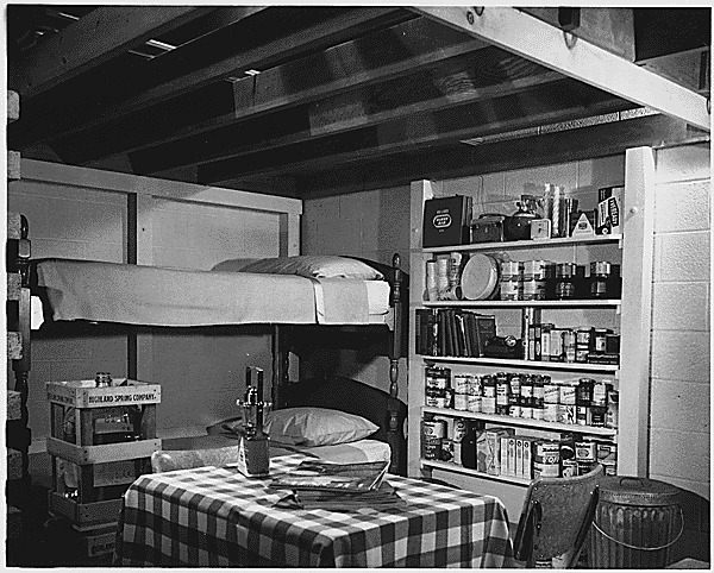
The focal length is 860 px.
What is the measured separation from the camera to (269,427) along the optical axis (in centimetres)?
453

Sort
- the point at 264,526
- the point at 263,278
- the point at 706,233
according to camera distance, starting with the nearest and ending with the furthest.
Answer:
1. the point at 264,526
2. the point at 706,233
3. the point at 263,278

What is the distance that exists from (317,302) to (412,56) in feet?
6.42

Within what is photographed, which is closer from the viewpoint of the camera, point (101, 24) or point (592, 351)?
point (101, 24)

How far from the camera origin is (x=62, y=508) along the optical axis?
3799mm

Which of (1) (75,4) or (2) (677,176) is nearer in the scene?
(1) (75,4)

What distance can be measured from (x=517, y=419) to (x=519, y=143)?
52.7 inches

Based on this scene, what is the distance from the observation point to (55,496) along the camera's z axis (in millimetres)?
3859

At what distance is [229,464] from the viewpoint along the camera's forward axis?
3.14m

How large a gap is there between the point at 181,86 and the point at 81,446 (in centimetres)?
168

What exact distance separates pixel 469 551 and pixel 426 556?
18cm

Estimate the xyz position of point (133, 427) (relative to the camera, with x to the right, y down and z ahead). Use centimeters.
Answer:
(-104, 66, 402)

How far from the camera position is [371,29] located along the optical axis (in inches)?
99.6

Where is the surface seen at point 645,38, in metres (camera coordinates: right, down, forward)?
(0.93, -0.80, 2.77)

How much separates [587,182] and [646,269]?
59 cm

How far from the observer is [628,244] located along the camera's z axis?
3684 millimetres

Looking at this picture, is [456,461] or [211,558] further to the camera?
[456,461]

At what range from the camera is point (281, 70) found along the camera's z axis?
326 centimetres

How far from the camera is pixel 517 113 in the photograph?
139 inches

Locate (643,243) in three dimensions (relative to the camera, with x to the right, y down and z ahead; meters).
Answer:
(1.21, -0.18, 3.64)

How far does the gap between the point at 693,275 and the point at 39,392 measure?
10.4ft

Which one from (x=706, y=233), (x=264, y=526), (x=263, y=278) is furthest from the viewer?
(x=263, y=278)

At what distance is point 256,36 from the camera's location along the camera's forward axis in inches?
107
